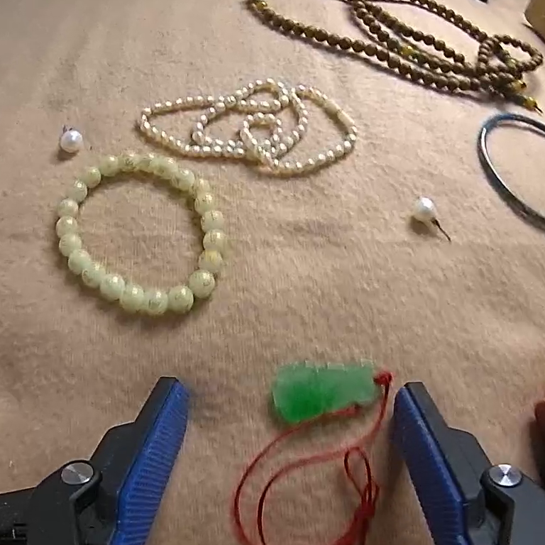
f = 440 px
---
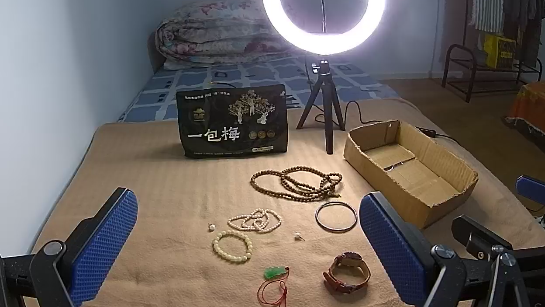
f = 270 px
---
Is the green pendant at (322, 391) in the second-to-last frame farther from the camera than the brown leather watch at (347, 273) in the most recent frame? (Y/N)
N
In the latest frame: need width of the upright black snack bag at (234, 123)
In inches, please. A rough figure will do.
6 inches
